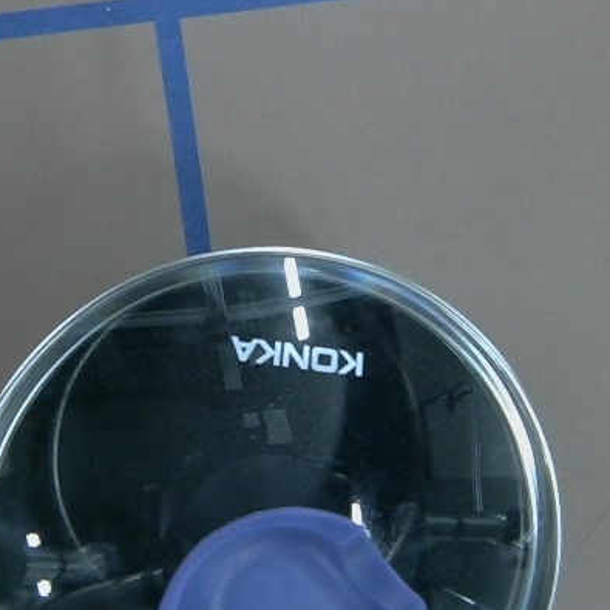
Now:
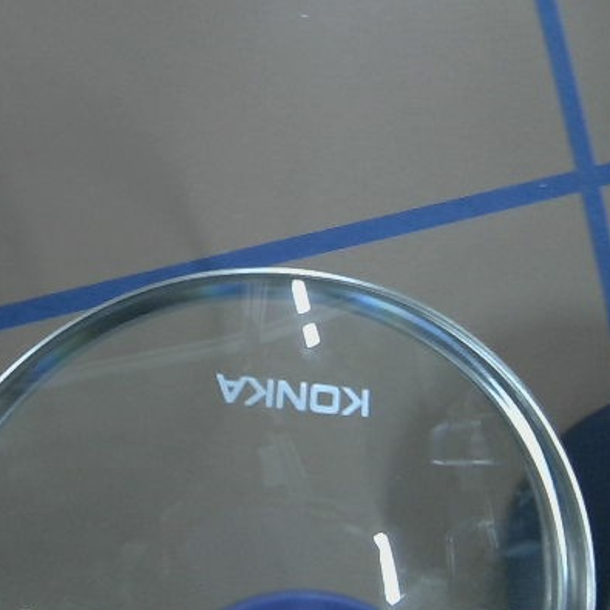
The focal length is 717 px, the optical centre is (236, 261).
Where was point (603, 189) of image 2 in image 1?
[182, 20]
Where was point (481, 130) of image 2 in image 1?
out of view
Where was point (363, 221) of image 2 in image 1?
out of view
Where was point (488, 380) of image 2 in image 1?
moved
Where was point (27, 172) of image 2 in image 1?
out of view
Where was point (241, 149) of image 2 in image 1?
out of view
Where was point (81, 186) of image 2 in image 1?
out of view
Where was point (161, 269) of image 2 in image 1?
out of view
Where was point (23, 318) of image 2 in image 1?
out of view
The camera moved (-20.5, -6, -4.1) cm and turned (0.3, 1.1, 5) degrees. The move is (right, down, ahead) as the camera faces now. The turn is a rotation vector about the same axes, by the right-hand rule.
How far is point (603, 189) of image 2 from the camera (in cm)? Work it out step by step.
Same point in image 1: (182, 20)
Lens distortion: small
Without the rotation = (182, 20) rotated by (-0.3, -1.1, -5) degrees = (148, 30)
Disparity in x = 148 - 603 = -455 px
Pixels from centre = 148 - 236 = -88 px
Depth = (focal length * move right - pixels from centre * move ahead) / disparity = (717 * (-20.5) - (-88) * (-4.1)) / (-455) = (-14698.5 - 360.8) / (-455) = -15059.3 / (-455) = 33.1 cm
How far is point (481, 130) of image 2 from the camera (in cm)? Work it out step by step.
Same point in image 1: out of view, so can't triangulate
Estimated depth ≈ 32.2 cm
